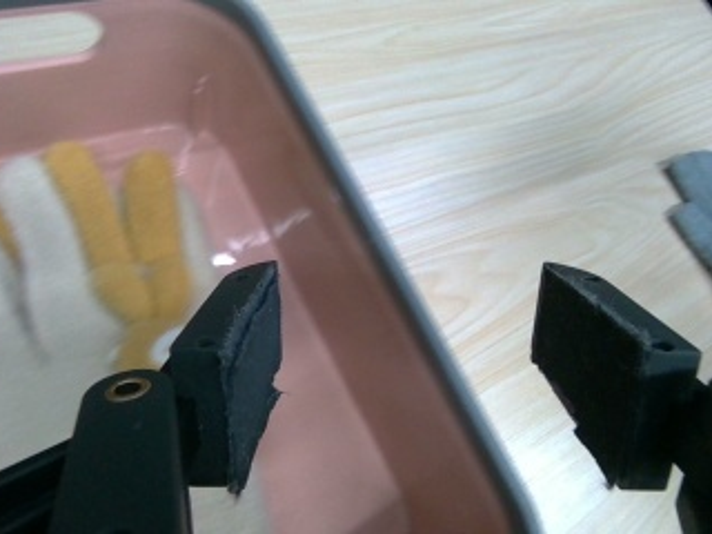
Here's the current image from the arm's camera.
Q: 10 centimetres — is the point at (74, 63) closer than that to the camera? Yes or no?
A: no
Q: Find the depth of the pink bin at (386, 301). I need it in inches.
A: 7.0 inches
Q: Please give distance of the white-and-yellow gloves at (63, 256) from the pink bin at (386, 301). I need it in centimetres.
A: 12.8 centimetres
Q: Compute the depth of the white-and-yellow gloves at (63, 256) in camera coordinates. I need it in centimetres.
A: 19.1 centimetres
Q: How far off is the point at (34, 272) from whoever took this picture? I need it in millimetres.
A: 188 millimetres
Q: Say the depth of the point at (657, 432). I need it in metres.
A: 0.071 metres
